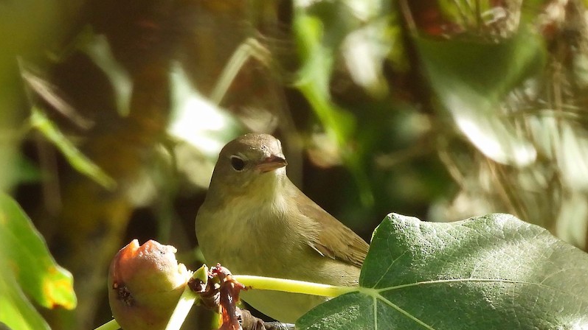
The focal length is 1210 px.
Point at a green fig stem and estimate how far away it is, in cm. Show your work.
Pixel: (293, 285)
Edge pixels: (234, 278), (358, 289)
Size in the image = √((358 − 234)² + (289 − 278)²) = 124 px
Actual size ≈ 4.8 cm
Depth = focal length × actual size / size in the image = 1210 × 4.8 / 124 = 46.8 cm
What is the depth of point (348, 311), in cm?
46.1
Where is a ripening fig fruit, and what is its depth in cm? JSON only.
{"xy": [145, 287], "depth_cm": 45.4}
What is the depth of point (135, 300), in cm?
45.8
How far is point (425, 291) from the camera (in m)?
0.47
